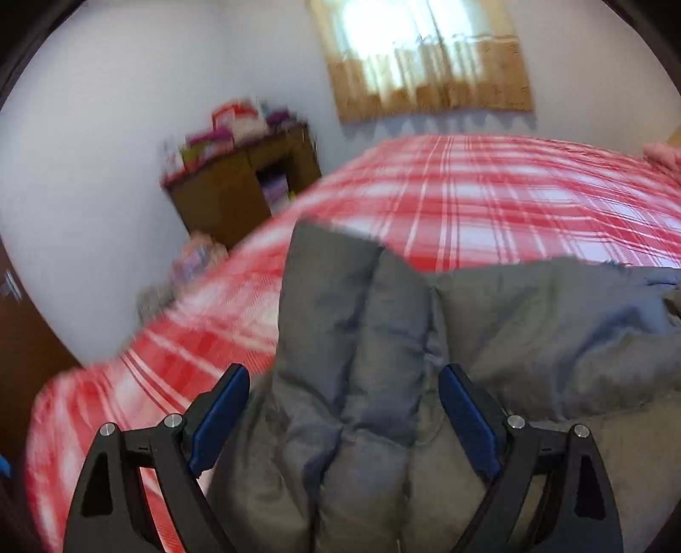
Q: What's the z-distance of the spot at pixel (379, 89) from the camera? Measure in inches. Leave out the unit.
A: 57.5
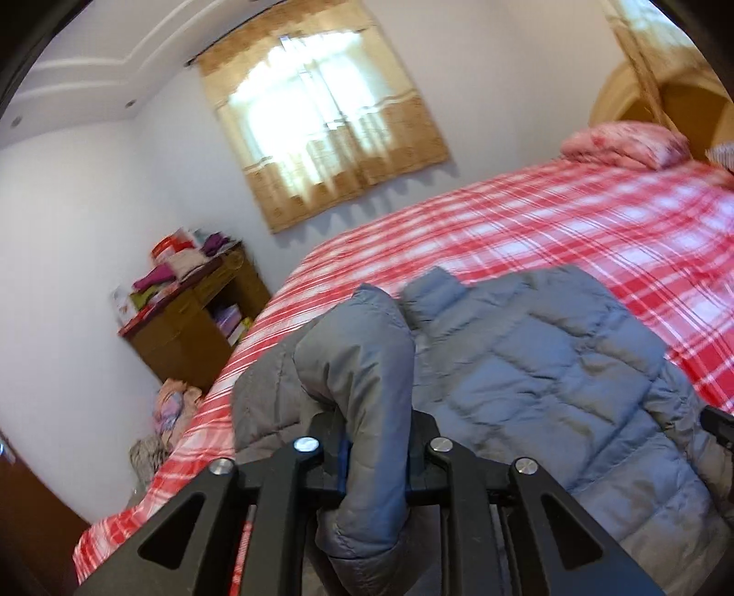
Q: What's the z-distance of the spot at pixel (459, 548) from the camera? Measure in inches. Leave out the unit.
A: 1.6
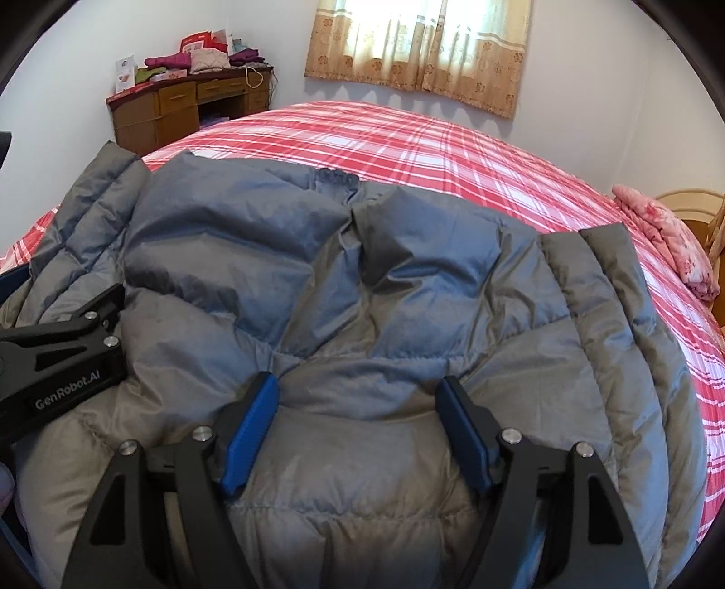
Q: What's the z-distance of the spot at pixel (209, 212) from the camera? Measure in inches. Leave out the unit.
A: 4.2
